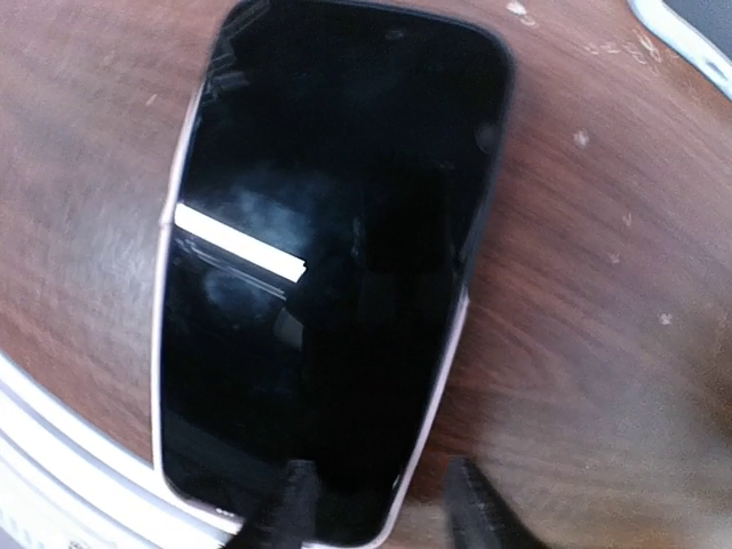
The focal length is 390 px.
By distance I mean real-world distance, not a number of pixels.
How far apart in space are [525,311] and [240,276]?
7.6 centimetres

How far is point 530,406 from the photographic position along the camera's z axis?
0.105 m

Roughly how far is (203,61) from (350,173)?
0.063 metres

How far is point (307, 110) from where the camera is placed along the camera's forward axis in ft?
0.265

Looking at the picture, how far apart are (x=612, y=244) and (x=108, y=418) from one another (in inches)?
6.90

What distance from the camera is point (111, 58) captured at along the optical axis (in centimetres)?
9.6

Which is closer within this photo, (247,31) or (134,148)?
(247,31)

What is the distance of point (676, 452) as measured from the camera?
0.106m

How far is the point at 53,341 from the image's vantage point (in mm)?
107

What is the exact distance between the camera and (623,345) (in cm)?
10.3

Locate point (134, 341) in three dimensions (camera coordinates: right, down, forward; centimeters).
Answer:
(-7.5, 2.2, 10.5)

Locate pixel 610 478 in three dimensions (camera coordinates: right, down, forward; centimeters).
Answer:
(8.6, 7.4, 10.8)

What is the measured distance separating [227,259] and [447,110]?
2.38 inches

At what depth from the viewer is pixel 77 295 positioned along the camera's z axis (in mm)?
105

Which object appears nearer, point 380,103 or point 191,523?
point 380,103

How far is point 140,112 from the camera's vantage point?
0.098 metres

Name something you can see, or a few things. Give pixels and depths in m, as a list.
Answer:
- pale case (166, 343): 0.091 m
